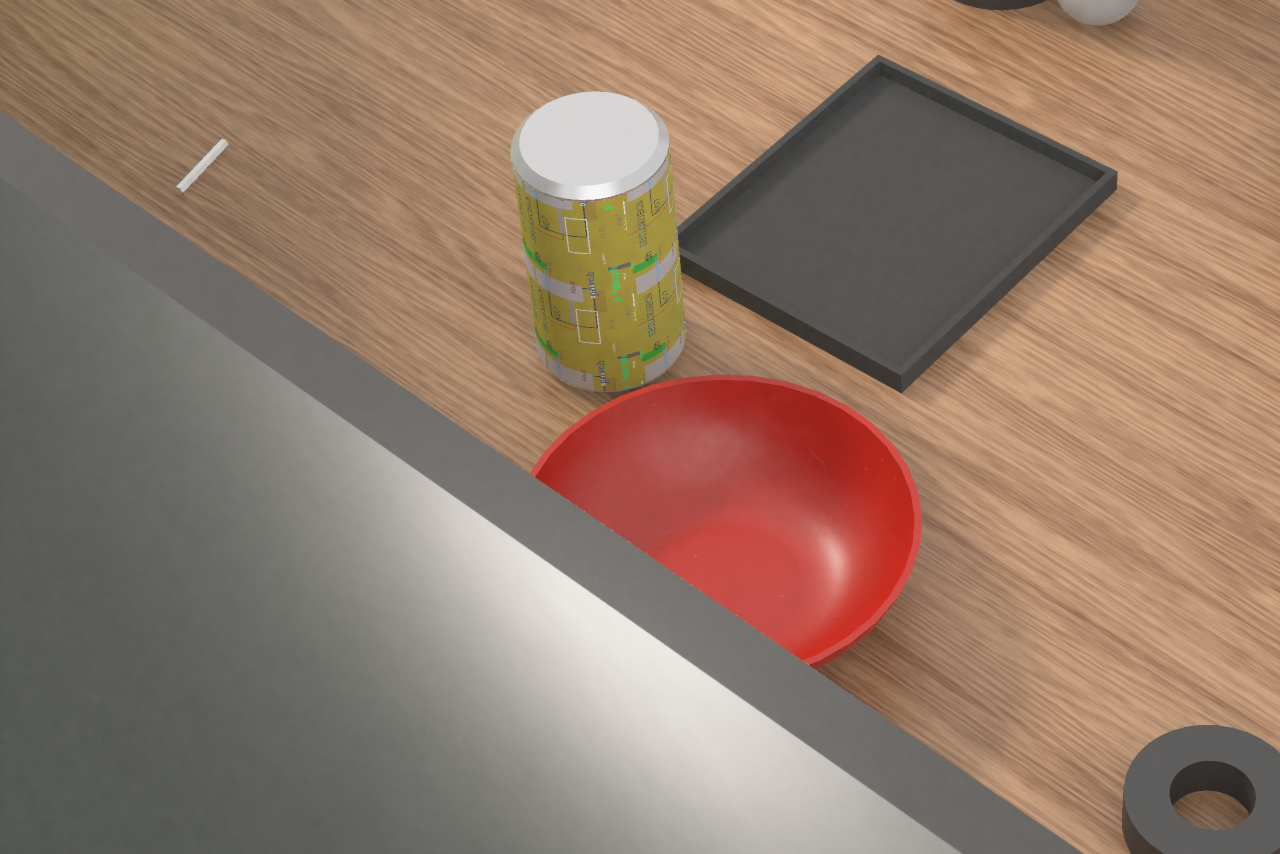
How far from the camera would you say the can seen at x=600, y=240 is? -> 131 cm
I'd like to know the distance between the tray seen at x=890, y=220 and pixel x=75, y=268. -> 53 cm
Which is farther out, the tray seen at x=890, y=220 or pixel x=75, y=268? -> the tray seen at x=890, y=220
